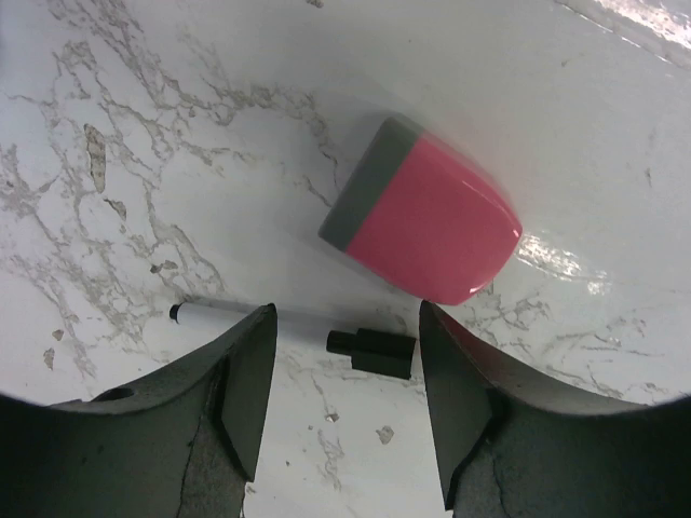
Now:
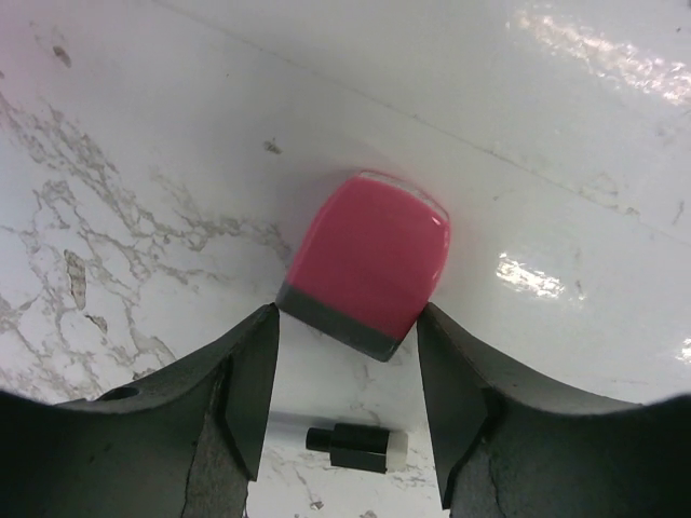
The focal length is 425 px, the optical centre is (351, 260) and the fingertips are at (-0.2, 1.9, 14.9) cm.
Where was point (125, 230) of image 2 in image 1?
[149, 101]
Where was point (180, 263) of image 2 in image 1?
[205, 141]
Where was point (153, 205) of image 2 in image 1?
[179, 71]
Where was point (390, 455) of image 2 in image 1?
[415, 362]
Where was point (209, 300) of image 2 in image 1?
[234, 184]
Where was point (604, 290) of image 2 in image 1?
[677, 182]
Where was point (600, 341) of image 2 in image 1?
[665, 244]
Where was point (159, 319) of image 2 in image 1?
[180, 205]
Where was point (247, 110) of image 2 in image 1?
out of view
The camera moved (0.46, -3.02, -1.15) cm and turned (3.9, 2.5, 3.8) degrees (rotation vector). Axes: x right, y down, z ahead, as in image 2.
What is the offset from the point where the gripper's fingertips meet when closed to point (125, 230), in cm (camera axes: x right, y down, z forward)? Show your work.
Match in image 1: (149, 101)
Lens distortion: small
With the camera's turn undone = (149, 101) rotated by (-3.9, -2.5, -3.8) degrees = (121, 144)
Shift in y = 144 - 230 = -86 px
Pixels from centre = 144 - 260 = -116 px
Depth = (focal length * move down - pixels from centre * move ahead) / shift = (425 * (-3.02) - (-116) * (-1.15)) / (-86) = (-1283.5 - 133.4) / (-86) = -1416.9 / (-86) = 16.5 cm
Right of the camera = (x - centre x) * depth / focal length = (125 - 351) * 16.5 / 425 = -8.8 cm
Down from the camera = (y - centre y) * depth / focal length = (230 - 260) * 16.5 / 425 = -1.2 cm
Offset = (right, down, depth) - fingertips = (-8.8, -1.2, 16.5) - (-0.2, 1.9, 14.9) = (-8.6, -3.1, 1.6) cm
Would the fingertips close on that exact spot? no
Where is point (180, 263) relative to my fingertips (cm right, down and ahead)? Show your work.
Match in image 1: (205, 141)
Lens distortion: small
With the camera's turn undone = (205, 141) rotated by (-3.9, -2.5, -3.8) degrees = (180, 180)
Shift in y = 180 - 263 = -83 px
Pixels from centre = 180 - 260 = -80 px
Depth = (focal length * move down - pixels from centre * move ahead) / shift = (425 * (-3.02) - (-80) * (-1.15)) / (-83) = (-1283.5 - 92) / (-83) = -1375.5 / (-83) = 16.6 cm
Right of the camera = (x - centre x) * depth / focal length = (180 - 351) * 16.6 / 425 = -6.7 cm
Down from the camera = (y - centre y) * depth / focal length = (263 - 260) * 16.6 / 425 = 0.1 cm
Offset = (right, down, depth) - fingertips = (-6.7, 0.1, 16.6) - (-0.2, 1.9, 14.9) = (-6.5, -1.8, 1.7) cm
Would the fingertips close on that exact spot? no
